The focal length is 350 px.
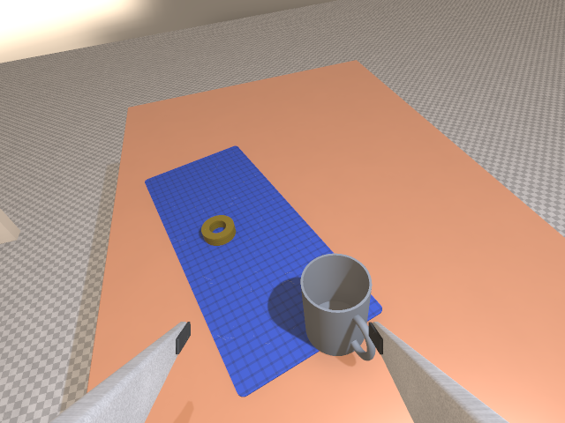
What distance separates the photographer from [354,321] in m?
0.410

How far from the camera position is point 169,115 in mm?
1039

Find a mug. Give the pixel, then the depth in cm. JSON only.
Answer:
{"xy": [337, 293], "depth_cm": 51.7}

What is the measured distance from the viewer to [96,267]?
1693 mm

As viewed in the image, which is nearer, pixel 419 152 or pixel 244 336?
pixel 244 336

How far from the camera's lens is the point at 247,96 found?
107.9 cm

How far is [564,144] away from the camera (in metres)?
2.005

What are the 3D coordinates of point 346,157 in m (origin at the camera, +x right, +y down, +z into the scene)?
(0.147, -0.124, 0.803)

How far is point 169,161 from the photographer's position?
0.863m

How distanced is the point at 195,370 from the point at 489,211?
0.568m

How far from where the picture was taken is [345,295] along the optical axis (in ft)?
1.688

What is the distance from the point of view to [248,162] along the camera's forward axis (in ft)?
2.700

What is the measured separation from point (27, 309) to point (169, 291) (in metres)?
1.387

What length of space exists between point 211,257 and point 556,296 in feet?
1.768

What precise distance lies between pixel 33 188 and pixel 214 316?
226.5cm

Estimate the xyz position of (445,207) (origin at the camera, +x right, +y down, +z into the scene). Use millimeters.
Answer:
(306, -7, 658)

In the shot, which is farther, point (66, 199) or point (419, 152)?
point (66, 199)

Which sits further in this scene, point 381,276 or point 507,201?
point 507,201
